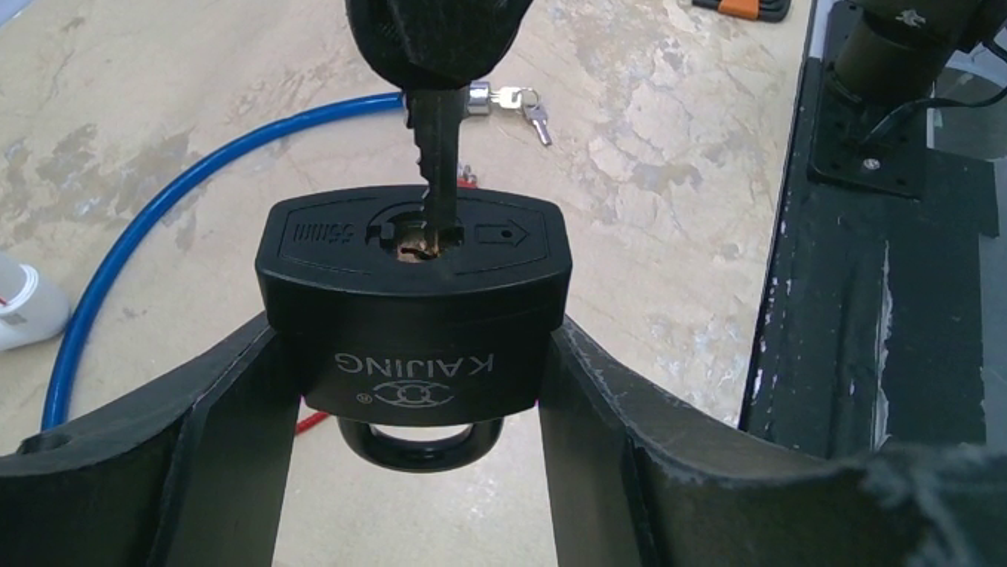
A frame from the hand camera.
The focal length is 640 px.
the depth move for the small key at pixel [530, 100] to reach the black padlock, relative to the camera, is closer
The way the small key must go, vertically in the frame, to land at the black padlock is down.
